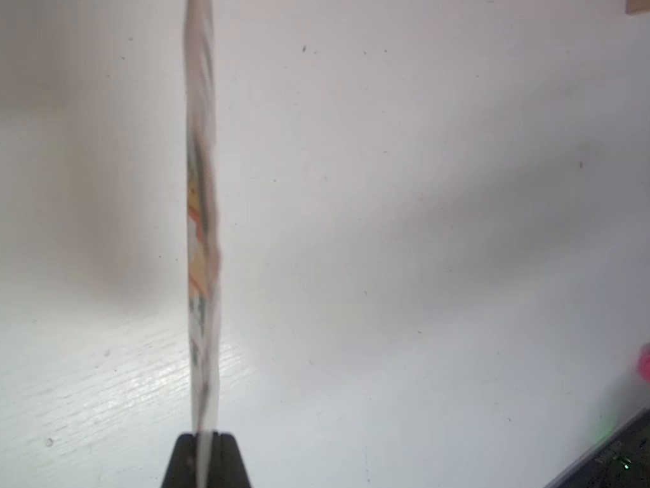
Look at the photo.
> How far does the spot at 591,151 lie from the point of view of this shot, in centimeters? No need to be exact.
44 cm
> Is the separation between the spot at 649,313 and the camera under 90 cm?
yep
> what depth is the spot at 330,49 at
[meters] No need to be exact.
0.25 m
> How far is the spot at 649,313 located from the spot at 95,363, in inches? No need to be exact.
23 in
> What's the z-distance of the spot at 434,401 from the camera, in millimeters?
360 mm
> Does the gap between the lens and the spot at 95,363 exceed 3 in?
yep
